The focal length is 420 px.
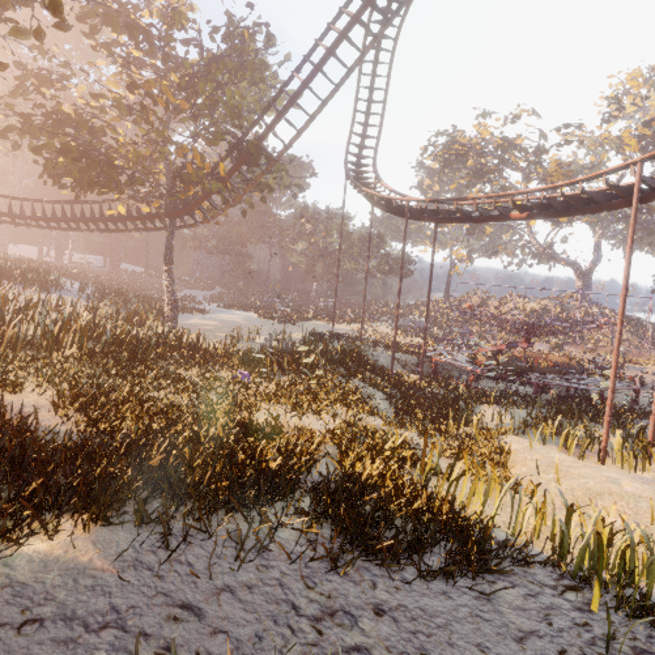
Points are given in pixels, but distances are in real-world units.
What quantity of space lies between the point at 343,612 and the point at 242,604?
1016 millimetres

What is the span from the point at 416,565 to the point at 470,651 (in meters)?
1.06

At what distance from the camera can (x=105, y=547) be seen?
14.4 feet

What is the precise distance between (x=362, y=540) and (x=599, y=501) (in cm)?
863

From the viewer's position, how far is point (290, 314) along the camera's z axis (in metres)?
43.4

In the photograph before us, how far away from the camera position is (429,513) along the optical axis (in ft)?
22.6

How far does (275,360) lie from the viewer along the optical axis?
61.9 feet

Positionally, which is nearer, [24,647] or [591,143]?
[24,647]

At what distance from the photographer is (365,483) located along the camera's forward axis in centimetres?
763

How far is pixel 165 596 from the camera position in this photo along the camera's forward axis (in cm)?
396

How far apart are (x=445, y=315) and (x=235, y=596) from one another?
6049cm

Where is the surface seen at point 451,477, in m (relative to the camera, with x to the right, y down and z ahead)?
(3.17, 3.86, 11.51)

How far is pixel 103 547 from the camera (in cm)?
438

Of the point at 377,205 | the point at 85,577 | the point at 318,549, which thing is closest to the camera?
the point at 85,577

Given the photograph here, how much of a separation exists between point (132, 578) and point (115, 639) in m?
0.73

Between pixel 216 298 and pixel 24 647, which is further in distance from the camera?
pixel 216 298

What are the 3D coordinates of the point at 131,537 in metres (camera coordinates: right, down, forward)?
(-2.19, 2.31, 4.66)

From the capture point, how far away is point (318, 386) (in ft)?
49.8

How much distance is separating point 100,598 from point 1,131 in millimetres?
23415

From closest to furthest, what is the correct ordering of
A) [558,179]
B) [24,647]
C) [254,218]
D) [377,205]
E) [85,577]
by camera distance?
[24,647] < [85,577] < [377,205] < [558,179] < [254,218]

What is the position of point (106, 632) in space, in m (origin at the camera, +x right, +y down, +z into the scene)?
(-1.79, 2.43, 3.41)

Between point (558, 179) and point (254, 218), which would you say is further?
point (254, 218)

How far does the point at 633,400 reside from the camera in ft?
73.1
